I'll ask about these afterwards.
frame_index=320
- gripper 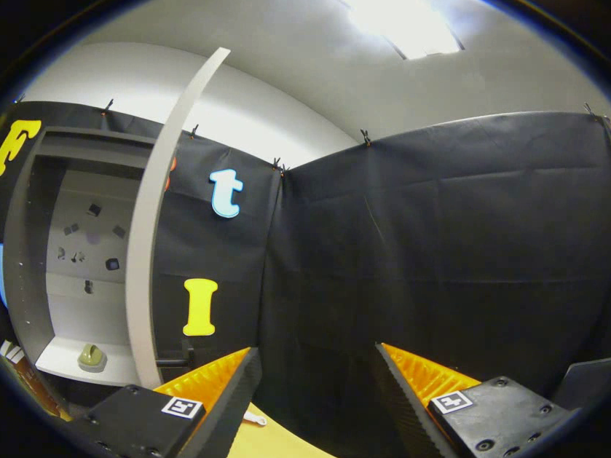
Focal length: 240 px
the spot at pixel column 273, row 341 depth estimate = 118 cm
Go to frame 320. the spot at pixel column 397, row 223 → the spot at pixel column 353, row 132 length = 172 cm
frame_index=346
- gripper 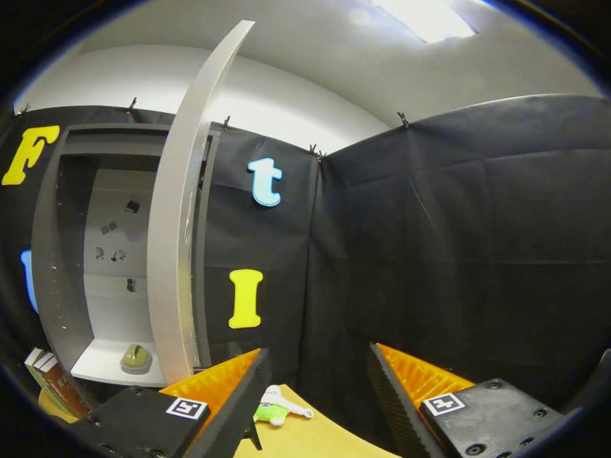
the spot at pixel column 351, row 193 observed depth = 116 cm
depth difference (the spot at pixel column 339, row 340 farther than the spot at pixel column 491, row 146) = 55 cm
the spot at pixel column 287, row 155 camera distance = 136 cm
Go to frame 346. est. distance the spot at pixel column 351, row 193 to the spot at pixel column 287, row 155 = 49 cm
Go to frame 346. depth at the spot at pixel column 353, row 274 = 108 cm
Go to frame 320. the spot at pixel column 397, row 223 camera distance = 79 cm
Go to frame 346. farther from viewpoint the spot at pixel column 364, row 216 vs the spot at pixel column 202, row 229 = The spot at pixel column 364, row 216
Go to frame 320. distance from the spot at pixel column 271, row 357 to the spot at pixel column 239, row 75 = 221 cm
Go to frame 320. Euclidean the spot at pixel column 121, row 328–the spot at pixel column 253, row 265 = 85 cm
